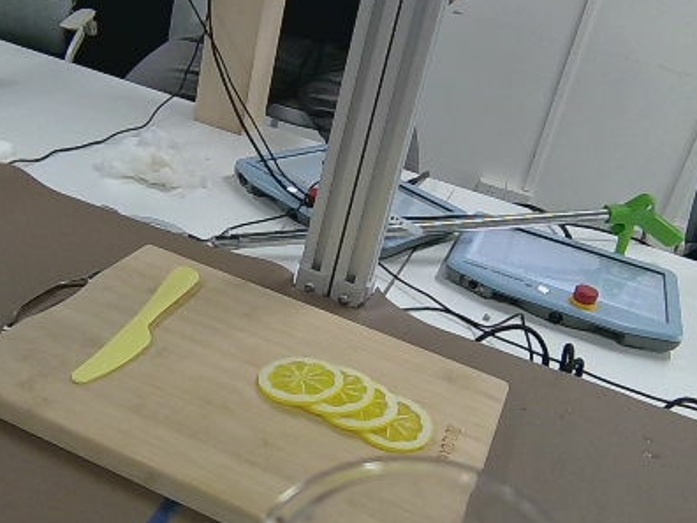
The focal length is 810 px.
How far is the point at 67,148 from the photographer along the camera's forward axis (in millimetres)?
1170

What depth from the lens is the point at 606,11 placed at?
7.693 feet

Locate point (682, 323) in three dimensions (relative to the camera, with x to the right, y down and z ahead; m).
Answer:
(0.441, 0.082, 1.088)

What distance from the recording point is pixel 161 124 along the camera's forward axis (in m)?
1.344

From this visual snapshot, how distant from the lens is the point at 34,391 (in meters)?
0.506

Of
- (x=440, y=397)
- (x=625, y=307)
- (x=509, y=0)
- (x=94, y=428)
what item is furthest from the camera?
(x=509, y=0)

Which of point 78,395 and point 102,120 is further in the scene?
point 102,120

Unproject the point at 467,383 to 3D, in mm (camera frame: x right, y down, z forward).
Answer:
(91, 93, 626)

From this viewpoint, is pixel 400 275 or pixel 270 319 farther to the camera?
pixel 400 275

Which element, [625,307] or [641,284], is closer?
[625,307]

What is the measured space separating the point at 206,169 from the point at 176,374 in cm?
69.5

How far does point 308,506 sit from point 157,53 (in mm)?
1435

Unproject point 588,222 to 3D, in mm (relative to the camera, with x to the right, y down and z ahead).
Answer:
(357, -58, 1217)

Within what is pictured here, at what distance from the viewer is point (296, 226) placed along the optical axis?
42.82 inches

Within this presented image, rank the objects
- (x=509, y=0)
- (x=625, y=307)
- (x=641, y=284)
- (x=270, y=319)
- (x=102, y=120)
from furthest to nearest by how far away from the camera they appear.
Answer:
(x=509, y=0) > (x=102, y=120) > (x=641, y=284) > (x=625, y=307) > (x=270, y=319)

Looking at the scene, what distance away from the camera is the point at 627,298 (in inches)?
41.61

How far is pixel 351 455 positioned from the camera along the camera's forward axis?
0.519 m

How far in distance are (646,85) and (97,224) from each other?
2.032 metres

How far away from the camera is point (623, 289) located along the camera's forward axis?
107.7 centimetres

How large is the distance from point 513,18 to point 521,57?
0.117 metres

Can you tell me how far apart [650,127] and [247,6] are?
154.7cm

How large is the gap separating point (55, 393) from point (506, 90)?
86.57 inches

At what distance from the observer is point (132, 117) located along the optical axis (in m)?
1.342
